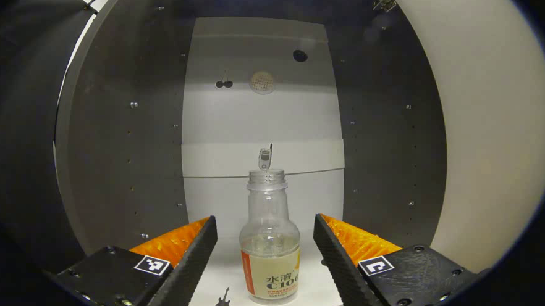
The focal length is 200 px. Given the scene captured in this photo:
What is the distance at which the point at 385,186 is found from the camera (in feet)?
0.894

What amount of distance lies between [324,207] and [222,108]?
12.28 inches

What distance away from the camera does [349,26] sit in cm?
29.6

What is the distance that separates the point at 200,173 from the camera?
354 millimetres

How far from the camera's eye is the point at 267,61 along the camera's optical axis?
376 millimetres

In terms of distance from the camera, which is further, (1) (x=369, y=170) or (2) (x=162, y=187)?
(1) (x=369, y=170)

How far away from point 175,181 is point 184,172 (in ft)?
0.142

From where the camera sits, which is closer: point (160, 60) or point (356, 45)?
point (160, 60)

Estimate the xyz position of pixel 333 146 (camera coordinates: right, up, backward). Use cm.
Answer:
(12.6, 1.3, -39.5)

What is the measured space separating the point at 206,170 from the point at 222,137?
78 mm

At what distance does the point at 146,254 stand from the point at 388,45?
37.4 centimetres

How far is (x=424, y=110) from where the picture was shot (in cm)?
18.3

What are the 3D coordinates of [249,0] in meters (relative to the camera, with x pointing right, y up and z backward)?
(-0.050, 0.365, -0.300)

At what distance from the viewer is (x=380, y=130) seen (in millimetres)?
277

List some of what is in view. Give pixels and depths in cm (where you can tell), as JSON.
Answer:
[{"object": "white shelf", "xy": [322, 293]}, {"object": "bottle", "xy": [269, 243], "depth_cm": 15.8}, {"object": "cabinet", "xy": [124, 155], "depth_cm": 15.4}, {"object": "small guitar sticker", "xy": [223, 301]}]

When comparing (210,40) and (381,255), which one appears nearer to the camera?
(381,255)

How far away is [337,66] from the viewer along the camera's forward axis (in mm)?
379

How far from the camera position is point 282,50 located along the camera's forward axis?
1.252 feet
